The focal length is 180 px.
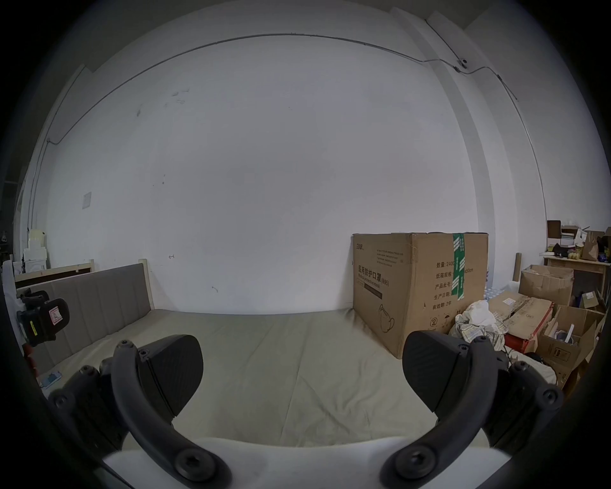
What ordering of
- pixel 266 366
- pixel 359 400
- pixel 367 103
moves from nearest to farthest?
pixel 359 400
pixel 266 366
pixel 367 103

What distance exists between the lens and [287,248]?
1130 millimetres

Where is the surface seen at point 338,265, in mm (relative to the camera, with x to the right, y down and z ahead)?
(212, 132, 1164)

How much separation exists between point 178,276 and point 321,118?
1.530 m

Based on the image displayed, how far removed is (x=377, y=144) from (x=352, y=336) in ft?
4.187

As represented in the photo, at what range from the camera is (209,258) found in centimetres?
108.5

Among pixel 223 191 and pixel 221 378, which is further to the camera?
pixel 223 191

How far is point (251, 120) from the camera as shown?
3.492ft

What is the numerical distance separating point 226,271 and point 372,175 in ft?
3.901

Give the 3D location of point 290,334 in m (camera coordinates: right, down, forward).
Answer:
(-0.076, 0.453, 0.845)

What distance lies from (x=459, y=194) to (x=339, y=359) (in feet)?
5.512

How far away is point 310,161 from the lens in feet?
3.654

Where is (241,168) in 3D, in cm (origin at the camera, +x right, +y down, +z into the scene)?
(-42.6, -50.2, 107.8)

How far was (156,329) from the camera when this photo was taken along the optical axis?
2.409 ft

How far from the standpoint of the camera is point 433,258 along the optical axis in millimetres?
551

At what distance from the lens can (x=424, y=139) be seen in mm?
1169

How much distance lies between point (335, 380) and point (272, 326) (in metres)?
0.524

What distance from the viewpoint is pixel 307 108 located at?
1.092 metres

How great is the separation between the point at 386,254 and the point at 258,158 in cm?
96.8

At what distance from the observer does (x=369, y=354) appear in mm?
630

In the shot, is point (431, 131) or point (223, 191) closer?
point (223, 191)

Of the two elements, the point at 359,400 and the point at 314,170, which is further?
the point at 314,170

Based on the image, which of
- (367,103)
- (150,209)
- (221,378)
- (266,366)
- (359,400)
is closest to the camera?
(359,400)
